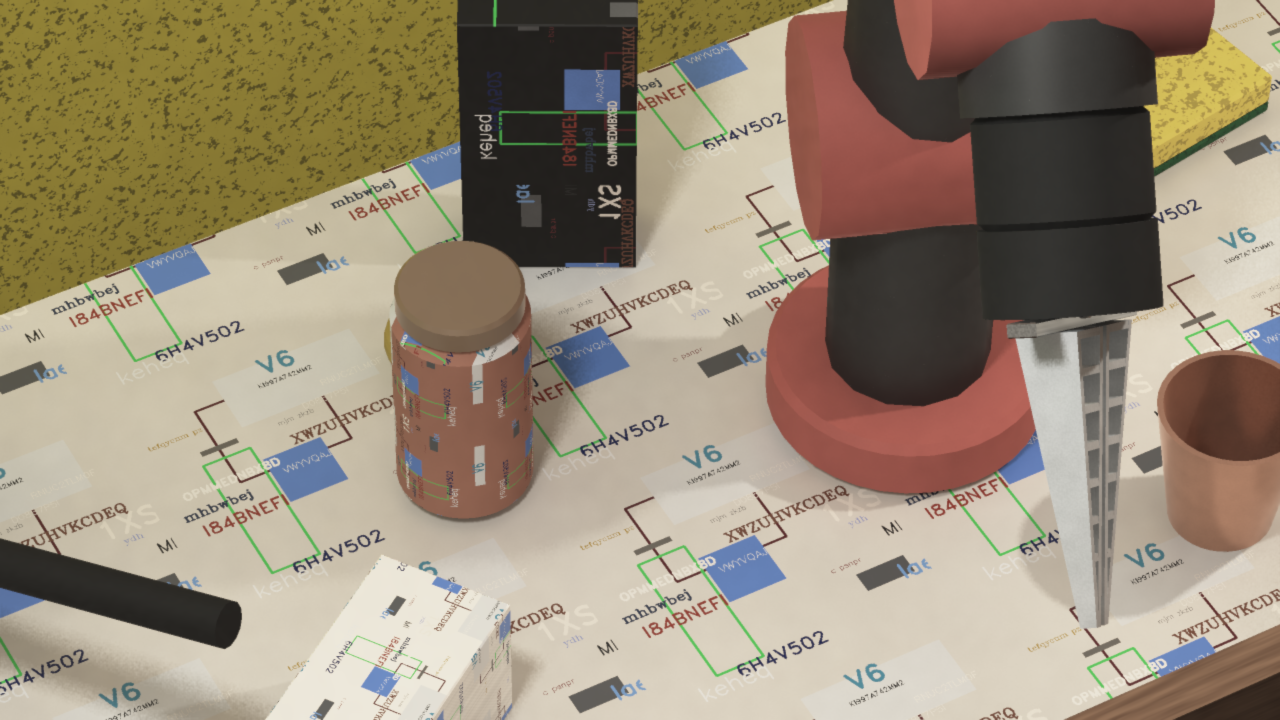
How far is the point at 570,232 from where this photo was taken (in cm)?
246.6

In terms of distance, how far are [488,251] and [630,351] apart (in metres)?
0.16

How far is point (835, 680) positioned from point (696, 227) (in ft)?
0.99

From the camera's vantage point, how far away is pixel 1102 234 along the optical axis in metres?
1.94

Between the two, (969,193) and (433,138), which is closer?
(969,193)

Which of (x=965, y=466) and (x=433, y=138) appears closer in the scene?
(x=965, y=466)

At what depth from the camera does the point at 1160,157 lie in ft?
8.27

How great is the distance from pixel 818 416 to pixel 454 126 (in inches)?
29.77

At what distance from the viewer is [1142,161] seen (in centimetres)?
195.6

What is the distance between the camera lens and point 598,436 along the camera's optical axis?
2408 millimetres

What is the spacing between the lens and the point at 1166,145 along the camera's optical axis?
8.263 ft

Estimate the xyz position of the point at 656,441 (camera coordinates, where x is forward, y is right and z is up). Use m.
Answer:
(2.406, 0.008, -0.040)

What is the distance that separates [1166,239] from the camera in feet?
8.21

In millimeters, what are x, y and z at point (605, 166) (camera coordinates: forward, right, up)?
(2431, -17, 96)

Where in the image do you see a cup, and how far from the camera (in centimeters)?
(1221, 448), 238.2 centimeters

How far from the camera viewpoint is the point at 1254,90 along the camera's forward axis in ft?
8.34

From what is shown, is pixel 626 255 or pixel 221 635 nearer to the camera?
pixel 221 635

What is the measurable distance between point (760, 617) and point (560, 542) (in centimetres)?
10.6
